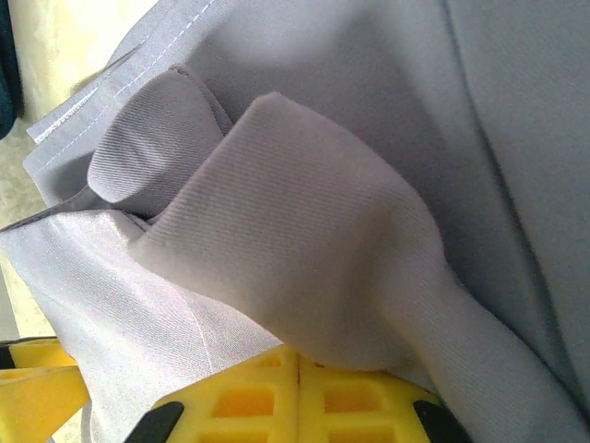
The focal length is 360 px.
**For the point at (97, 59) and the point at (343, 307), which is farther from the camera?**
The point at (97, 59), it's more distant.

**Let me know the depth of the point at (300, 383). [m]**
0.070 m, roughly.

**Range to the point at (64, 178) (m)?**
0.160 m or so.

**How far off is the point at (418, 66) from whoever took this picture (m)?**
Depth: 0.066 m.

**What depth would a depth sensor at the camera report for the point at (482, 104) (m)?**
Roughly 0.060 m from the viewpoint.

